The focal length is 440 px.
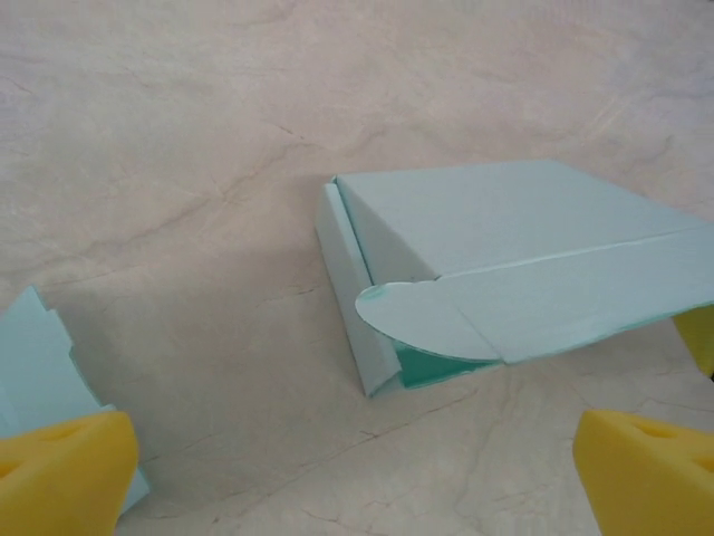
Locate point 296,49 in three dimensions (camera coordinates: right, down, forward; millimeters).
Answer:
(-41, -164, 324)

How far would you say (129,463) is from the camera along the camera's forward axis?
0.092 m

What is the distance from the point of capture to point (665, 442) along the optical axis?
0.074 meters

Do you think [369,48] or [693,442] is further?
[369,48]

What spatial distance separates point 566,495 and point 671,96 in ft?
1.340

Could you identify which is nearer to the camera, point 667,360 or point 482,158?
point 667,360

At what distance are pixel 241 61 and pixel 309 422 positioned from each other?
246mm

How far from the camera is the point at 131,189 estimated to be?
23.7 centimetres

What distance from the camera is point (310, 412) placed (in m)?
0.205

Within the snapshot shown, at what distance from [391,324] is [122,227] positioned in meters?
0.172

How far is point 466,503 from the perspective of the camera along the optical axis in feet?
0.663

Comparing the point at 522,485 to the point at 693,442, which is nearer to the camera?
the point at 693,442

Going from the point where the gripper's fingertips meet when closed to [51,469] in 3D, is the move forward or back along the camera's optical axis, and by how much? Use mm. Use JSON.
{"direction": "back", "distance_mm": 23}

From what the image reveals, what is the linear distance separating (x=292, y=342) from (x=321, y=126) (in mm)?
151

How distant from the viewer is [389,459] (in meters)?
0.203

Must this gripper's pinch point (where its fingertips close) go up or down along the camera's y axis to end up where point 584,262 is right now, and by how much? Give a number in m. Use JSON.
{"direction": "up", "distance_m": 0.038}

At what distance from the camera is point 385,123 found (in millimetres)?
310

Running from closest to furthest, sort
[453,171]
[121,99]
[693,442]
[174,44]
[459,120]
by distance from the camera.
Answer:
[693,442] → [453,171] → [121,99] → [174,44] → [459,120]

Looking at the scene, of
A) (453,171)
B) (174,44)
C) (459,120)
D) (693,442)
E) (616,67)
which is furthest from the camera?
(616,67)

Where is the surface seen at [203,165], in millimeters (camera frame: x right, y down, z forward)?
(-86, -61, 256)

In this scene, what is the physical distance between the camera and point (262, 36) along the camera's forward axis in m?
0.323

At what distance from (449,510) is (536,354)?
0.123 m

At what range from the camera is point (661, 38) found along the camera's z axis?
1.575ft

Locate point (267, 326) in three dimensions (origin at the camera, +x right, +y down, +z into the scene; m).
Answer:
(-0.042, 0.029, 0.219)

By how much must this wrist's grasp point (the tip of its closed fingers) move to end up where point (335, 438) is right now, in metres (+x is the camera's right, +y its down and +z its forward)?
(-0.008, 0.043, 0.109)

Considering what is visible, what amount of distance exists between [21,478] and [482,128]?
1.103ft

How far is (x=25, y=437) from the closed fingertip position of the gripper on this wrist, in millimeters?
61
